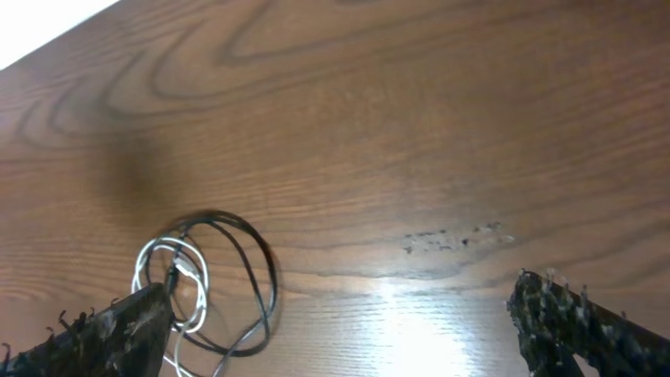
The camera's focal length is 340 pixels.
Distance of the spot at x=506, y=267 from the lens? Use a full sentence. Looking through the camera, the spot at x=506, y=267 is about 25.2 cm away.
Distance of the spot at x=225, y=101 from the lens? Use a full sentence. Looking through the camera, the spot at x=225, y=101 is about 34.0 cm away.
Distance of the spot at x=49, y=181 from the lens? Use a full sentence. Looking through the camera, the spot at x=49, y=181 is about 48.2 cm away.
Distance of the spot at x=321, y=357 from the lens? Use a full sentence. Looking through the camera, the spot at x=321, y=357 is about 32.7 cm away.
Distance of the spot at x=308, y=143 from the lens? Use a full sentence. Looking through the camera, the spot at x=308, y=143 is about 30.8 cm away.
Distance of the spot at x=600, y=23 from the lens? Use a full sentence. Looking through the camera, the spot at x=600, y=23 is about 21.4 cm away.
